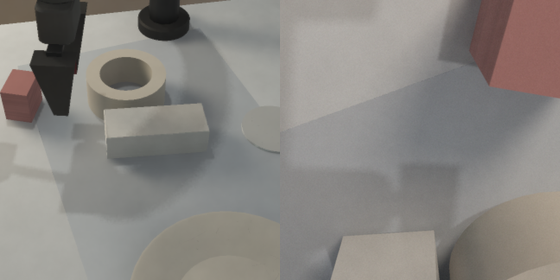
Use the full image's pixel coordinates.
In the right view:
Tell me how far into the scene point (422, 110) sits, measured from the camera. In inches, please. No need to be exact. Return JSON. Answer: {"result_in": 7}
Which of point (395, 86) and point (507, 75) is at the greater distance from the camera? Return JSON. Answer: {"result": "point (395, 86)"}
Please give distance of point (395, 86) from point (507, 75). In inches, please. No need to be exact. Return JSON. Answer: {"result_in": 3}
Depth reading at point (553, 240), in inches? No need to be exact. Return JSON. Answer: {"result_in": 6}
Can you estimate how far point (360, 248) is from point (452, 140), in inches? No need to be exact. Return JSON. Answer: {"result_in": 3}
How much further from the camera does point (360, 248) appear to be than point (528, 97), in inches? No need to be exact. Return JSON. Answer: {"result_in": 1}
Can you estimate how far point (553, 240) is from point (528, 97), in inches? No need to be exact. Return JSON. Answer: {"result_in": 3}
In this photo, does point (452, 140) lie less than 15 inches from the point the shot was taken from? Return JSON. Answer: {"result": true}
